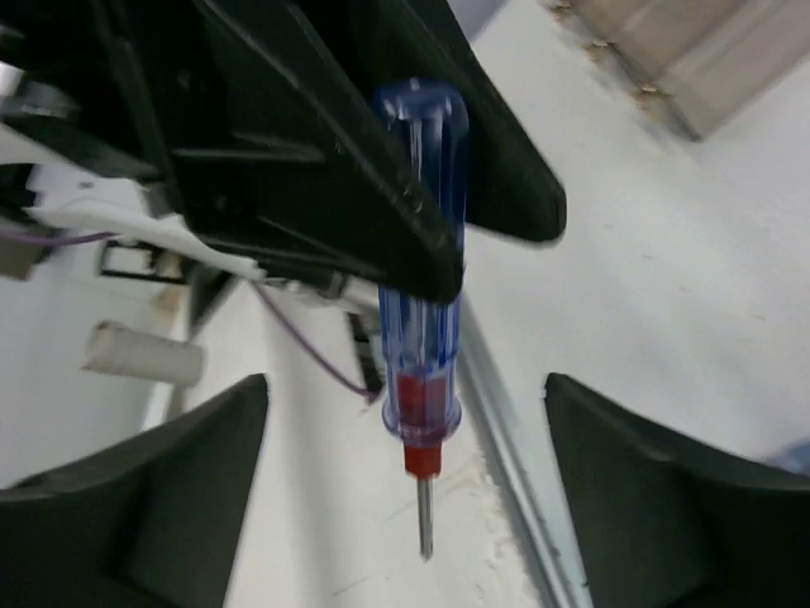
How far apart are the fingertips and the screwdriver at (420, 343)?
3.0 centimeters.
